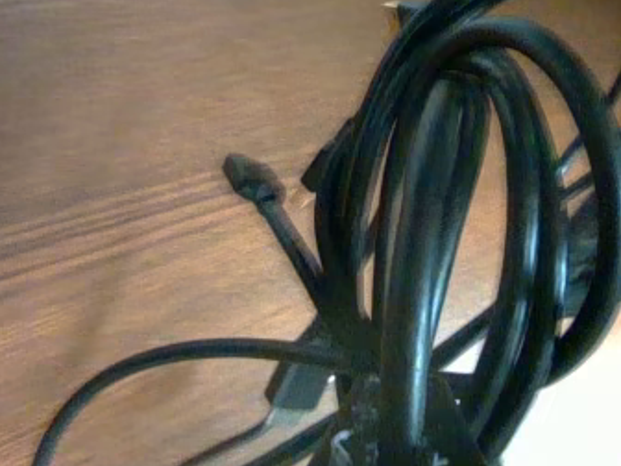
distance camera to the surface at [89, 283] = 36.4 cm.
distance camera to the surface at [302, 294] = 40.3 cm.
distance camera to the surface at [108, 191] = 38.4 cm.
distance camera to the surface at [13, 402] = 33.5 cm.
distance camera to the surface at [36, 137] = 38.0 cm.
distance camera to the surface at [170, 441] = 35.1 cm.
